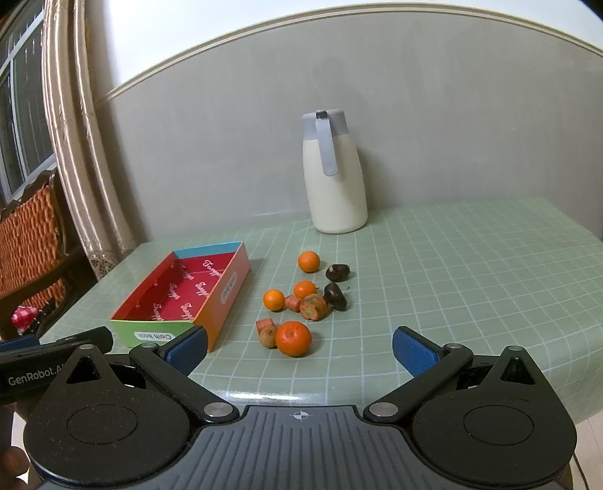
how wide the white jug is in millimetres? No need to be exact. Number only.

120

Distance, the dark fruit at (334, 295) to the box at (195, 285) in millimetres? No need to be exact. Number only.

288

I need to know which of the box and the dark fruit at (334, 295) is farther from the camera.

box

